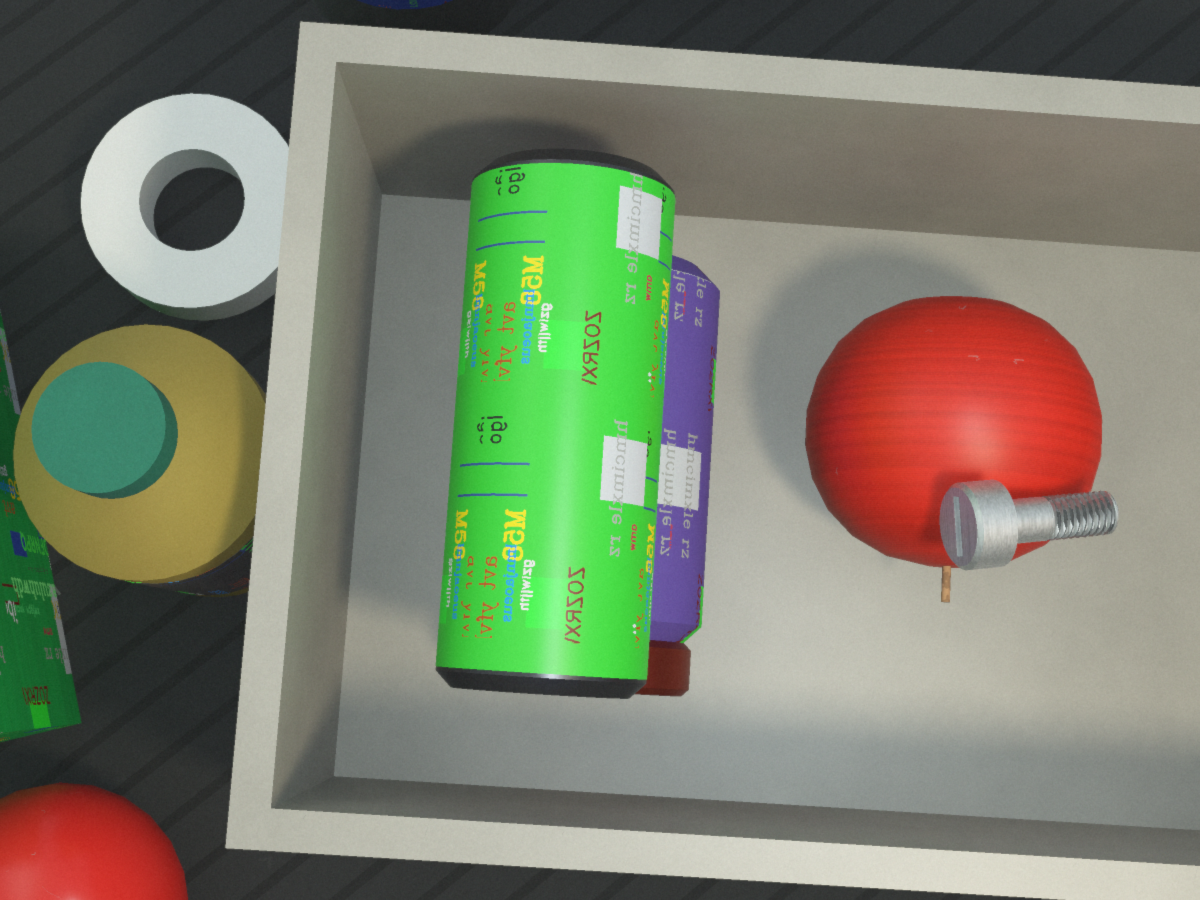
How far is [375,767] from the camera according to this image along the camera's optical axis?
507mm

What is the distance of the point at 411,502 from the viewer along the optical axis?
1.697ft

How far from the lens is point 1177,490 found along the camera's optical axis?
525 millimetres

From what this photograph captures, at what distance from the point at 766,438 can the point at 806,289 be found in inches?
1.94

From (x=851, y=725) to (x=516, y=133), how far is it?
0.205m

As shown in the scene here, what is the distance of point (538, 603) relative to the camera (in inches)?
15.66

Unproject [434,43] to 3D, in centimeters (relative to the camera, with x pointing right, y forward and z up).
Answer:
(-4.1, 41.5, 10.0)

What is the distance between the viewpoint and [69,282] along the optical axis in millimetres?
526

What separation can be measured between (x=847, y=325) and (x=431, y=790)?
19.2 cm

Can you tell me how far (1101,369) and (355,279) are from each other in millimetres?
235

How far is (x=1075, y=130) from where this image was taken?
42.9cm

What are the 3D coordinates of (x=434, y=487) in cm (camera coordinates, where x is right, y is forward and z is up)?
(-5.1, 51.8, -1.2)

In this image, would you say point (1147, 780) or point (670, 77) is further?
point (1147, 780)

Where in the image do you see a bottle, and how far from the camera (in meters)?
(146, 459), 0.378 meters

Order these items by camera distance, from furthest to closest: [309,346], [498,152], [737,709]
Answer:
[737,709] > [498,152] > [309,346]

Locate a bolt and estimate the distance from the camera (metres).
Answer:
[1006,521], 0.425 metres

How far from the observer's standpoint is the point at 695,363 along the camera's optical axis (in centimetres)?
47.1

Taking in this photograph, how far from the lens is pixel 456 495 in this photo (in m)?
0.415

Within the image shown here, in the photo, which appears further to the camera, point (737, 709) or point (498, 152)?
point (737, 709)
